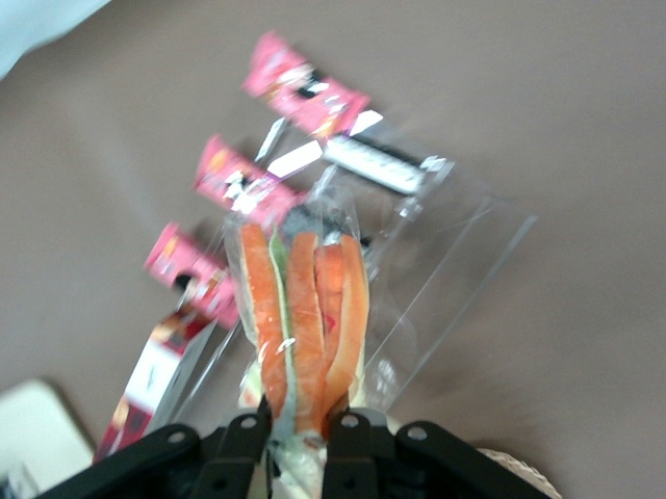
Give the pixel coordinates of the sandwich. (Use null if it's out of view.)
column 302, row 322

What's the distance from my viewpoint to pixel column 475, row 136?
41.8 cm

